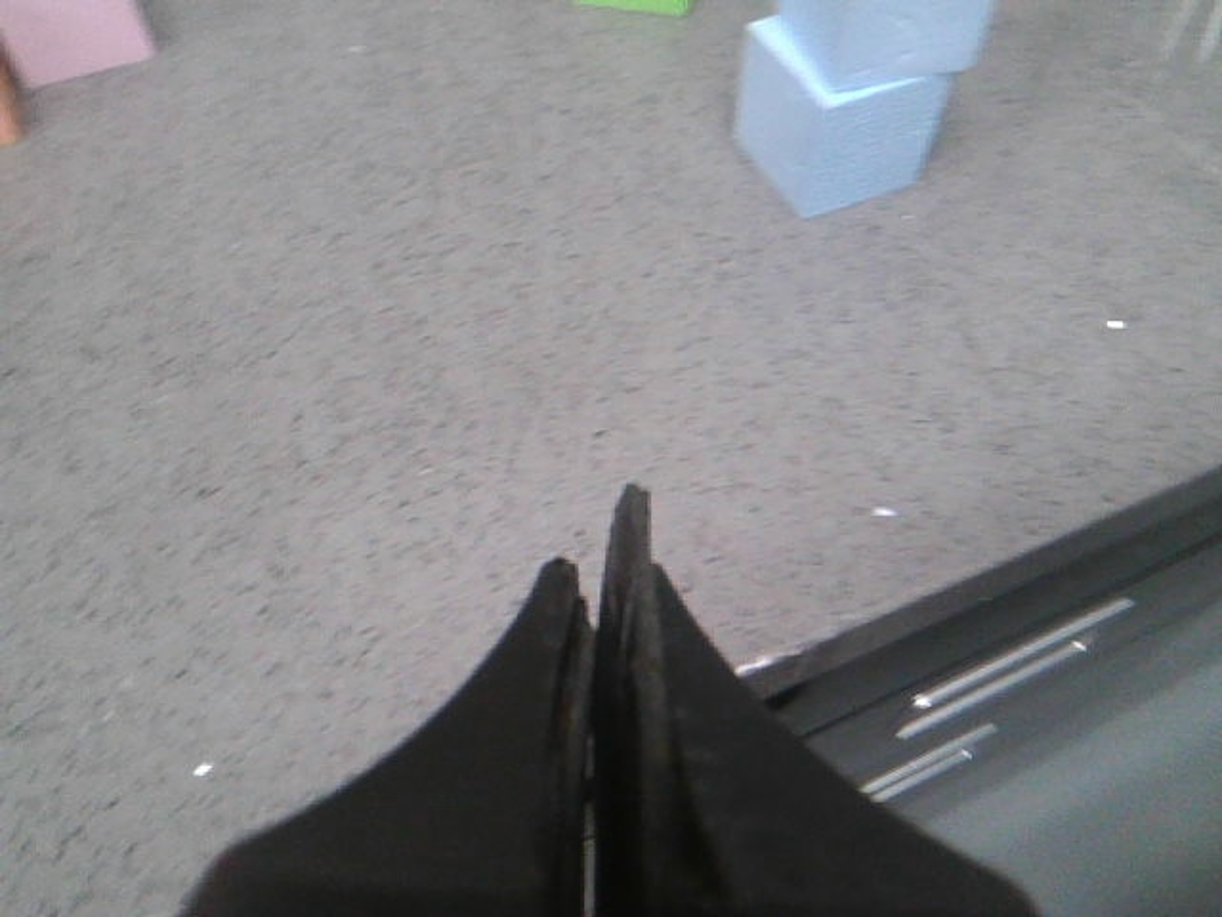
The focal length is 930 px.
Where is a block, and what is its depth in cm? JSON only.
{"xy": [833, 148], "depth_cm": 37.6}
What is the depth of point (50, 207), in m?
0.401
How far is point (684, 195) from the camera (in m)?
0.413
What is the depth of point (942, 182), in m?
0.422
